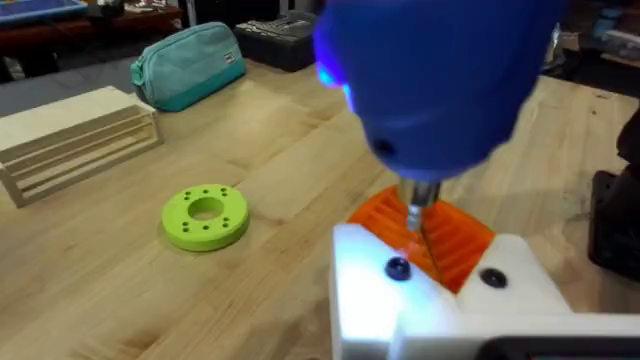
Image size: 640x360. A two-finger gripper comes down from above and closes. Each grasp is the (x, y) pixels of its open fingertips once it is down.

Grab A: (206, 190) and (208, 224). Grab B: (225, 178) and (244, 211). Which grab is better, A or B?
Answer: A

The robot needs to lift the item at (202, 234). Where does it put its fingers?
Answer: [[194, 268], [204, 214]]

